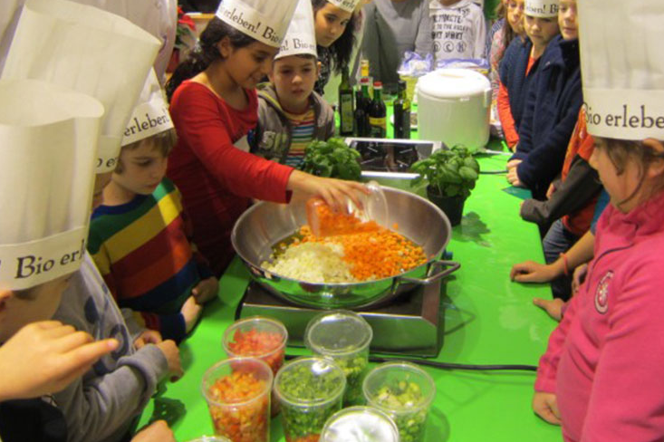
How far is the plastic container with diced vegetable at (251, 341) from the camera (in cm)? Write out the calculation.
Endpoints: (224, 333), (284, 354)
Actual size ≈ 10.5 cm
Size in pixels = √((284 - 224)² + (354 - 333)²) = 64 px
Focal length ≈ 610 px
Distance from the camera = focal length × actual size / size in pixels = 610 × 10.5 / 64 = 100.1 cm
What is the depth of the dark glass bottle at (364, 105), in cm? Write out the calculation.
Endpoints: (363, 81), (362, 136)
Actual size ≈ 20.1 cm
Size in pixels = √((363 - 362)² + (136 - 81)²) = 55 px
Distance from the camera = focal length × actual size / size in pixels = 610 × 20.1 / 55 = 222.9 cm
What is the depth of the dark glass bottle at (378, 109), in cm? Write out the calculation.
Endpoints: (377, 81), (377, 137)
Actual size ≈ 20.2 cm
Size in pixels = 137 - 81 = 56 px
Distance from the camera = focal length × actual size / size in pixels = 610 × 20.2 / 56 = 220.0 cm
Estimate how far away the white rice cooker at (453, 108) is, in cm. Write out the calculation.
Endpoints: (453, 67), (453, 145)
Actual size ≈ 27.3 cm
Size in pixels = 145 - 67 = 78 px
Distance from the camera = focal length × actual size / size in pixels = 610 × 27.3 / 78 = 213.5 cm
